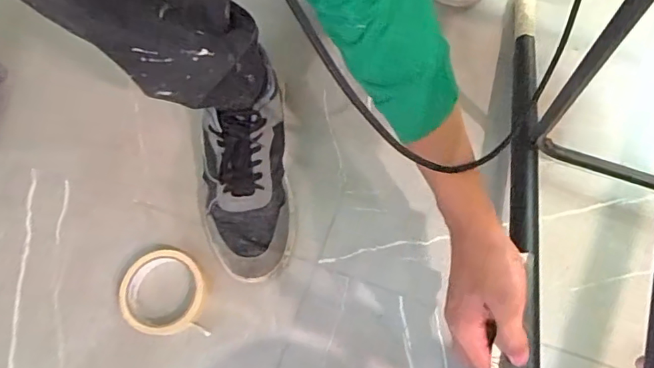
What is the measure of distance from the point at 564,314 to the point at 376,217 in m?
0.25

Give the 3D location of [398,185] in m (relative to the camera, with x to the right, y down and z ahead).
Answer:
(0.092, 0.002, 0.620)

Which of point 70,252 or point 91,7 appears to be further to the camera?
point 70,252

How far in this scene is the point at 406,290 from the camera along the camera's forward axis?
58.0 cm

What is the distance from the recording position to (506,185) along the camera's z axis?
56.0 centimetres

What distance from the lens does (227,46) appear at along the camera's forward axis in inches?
16.08

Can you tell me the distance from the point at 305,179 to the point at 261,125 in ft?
0.33

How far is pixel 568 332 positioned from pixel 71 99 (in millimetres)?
701

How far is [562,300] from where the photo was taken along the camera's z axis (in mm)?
565

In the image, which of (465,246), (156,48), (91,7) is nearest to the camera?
(91,7)

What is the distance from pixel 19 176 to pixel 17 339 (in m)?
0.21

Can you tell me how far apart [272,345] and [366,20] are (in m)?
0.38

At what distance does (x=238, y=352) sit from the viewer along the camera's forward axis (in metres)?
0.58

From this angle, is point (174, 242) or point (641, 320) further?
point (174, 242)

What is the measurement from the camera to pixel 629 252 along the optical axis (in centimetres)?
56.2

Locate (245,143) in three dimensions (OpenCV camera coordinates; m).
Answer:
(-0.088, -0.044, 0.564)

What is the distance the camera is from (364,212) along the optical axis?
0.62 metres

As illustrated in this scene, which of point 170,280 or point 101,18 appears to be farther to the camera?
point 170,280

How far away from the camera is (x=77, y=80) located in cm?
73.0

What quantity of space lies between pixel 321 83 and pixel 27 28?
1.482 ft

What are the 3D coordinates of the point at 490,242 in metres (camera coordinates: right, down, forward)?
(0.133, 0.047, 0.394)

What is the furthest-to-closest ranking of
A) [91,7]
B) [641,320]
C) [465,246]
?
[641,320]
[465,246]
[91,7]

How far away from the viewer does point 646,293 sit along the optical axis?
535mm
